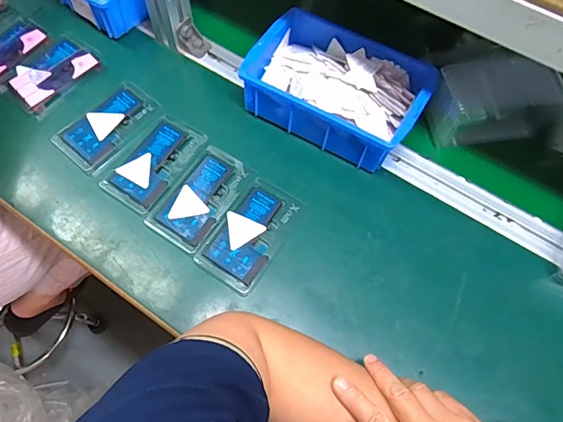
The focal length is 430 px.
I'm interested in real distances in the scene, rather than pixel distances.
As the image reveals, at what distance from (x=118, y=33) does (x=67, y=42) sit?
7.1 cm

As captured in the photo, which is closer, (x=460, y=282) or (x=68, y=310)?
(x=460, y=282)

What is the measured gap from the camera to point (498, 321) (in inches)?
17.79

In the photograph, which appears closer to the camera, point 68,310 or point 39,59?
point 39,59

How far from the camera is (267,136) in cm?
53.7

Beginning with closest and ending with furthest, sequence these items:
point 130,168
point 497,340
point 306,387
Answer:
1. point 306,387
2. point 497,340
3. point 130,168

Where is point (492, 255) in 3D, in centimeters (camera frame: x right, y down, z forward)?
(22.8, 4.9, 48.3)

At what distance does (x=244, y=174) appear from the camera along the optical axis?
51.2 centimetres

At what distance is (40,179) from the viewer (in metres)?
0.50

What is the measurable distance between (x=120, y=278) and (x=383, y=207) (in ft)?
1.00

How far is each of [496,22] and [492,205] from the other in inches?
8.40

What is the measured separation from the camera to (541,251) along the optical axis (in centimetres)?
49.1

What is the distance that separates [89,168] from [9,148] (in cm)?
11.4

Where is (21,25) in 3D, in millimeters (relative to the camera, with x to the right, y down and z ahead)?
(-362, -258, 594)

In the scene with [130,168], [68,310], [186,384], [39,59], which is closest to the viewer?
[186,384]

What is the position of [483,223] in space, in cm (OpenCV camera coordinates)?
(23.0, 1.5, 51.2)

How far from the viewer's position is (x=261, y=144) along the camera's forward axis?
53.2cm

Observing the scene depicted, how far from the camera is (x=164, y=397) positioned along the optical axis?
200mm

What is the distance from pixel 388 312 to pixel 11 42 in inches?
23.50

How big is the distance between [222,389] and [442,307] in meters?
0.30

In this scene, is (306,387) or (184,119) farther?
(184,119)

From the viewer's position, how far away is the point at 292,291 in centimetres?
46.1

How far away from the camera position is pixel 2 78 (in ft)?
1.81
